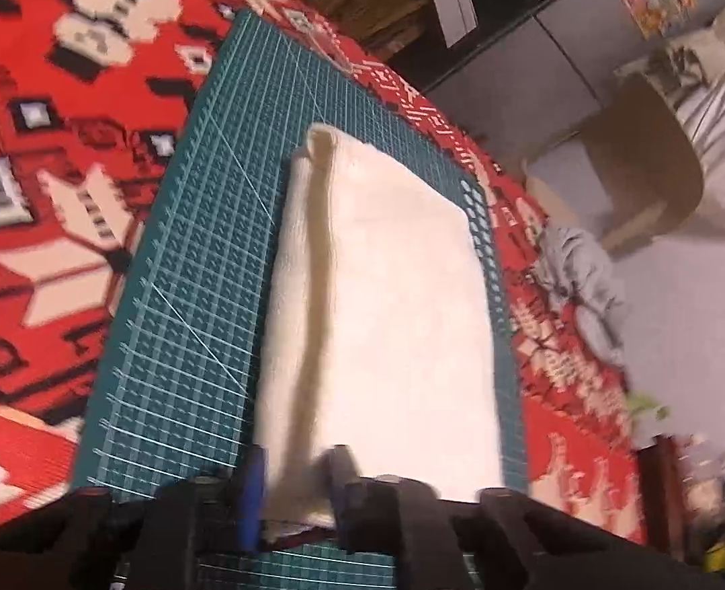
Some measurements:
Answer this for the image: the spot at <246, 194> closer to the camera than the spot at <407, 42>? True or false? True
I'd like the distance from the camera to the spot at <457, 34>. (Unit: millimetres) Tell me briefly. The z-distance from the camera to the spot at <457, 34> is 1511 mm.
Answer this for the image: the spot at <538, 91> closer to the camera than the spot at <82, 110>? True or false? False
